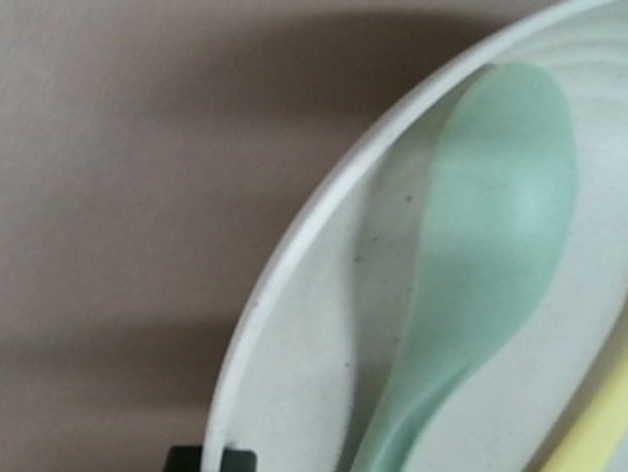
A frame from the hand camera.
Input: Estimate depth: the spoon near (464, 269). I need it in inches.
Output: about 6.5 in
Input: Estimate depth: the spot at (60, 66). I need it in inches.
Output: about 7.9 in
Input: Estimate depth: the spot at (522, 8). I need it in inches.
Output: about 8.5 in
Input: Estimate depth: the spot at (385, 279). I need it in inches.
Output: about 6.4 in
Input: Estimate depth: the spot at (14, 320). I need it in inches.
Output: about 8.5 in
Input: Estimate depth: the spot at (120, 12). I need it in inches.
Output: about 7.9 in
